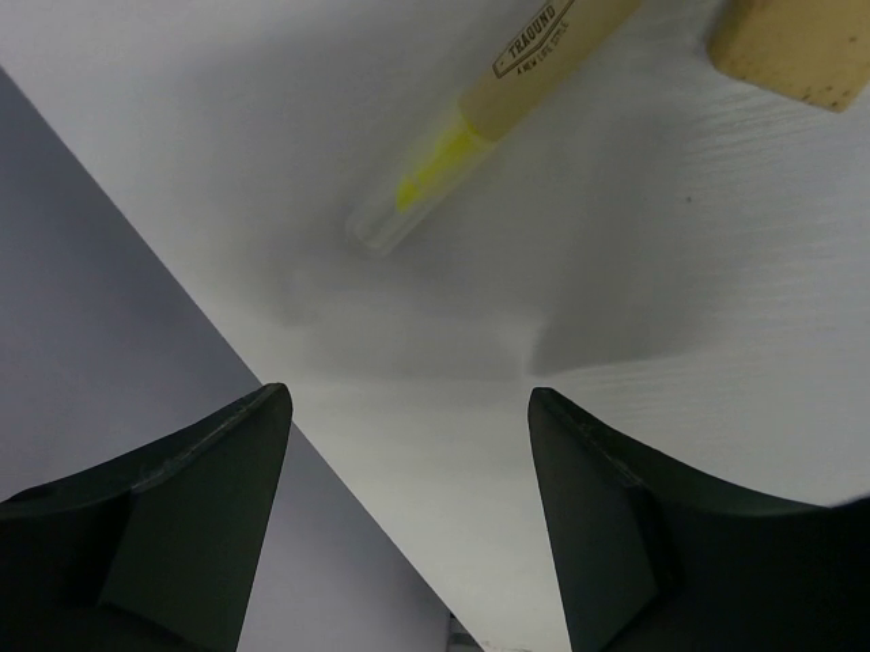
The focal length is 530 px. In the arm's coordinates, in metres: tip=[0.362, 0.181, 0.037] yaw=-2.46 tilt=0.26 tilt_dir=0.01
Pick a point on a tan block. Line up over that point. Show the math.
Tan block: at (789, 48)
Spot straight below the gripper: (422, 354)
Gap right in the image ~ 0.060 m
Gap up in the image ~ 0.092 m
Image right, in the arm's axes = (cos(yaw), sin(yaw)) = (cos(-2.46), sin(-2.46)) = (-0.777, -0.630)
Image up, in the arm's axes = (-sin(yaw), cos(yaw)) = (0.630, -0.777)
Move = gap right * image right + gap up * image up = 0.060 * (-0.777, -0.630) + 0.092 * (0.630, -0.777) = (0.011, -0.109) m
New position = tip + move = (0.362, 0.181) + (0.011, -0.109) = (0.373, 0.072) m
Distance to move = sqrt(0.011**2 + (-0.109)**2) = 0.110 m
Already lined up (within 0.02 m)? 0.110 >= 0.02, so no
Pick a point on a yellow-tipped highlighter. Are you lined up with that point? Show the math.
Yellow-tipped highlighter: at (462, 122)
Spot straight below the gripper: (422, 354)
Gap right in the image ~ 0.011 m
Gap up in the image ~ 0.074 m
Image right, in the arm's axes = (cos(yaw), sin(yaw)) = (cos(-2.46), sin(-2.46)) = (-0.777, -0.630)
Image up, in the arm's axes = (-sin(yaw), cos(yaw)) = (0.630, -0.777)
Move = gap right * image right + gap up * image up = 0.011 * (-0.777, -0.630) + 0.074 * (0.630, -0.777) = (0.038, -0.064) m
New position = tip + move = (0.362, 0.181) + (0.038, -0.064) = (0.400, 0.117) m
Distance to move = sqrt(0.038**2 + (-0.064)**2) = 0.074 m
Lined up (within 0.02 m)? 0.074 >= 0.02, so no
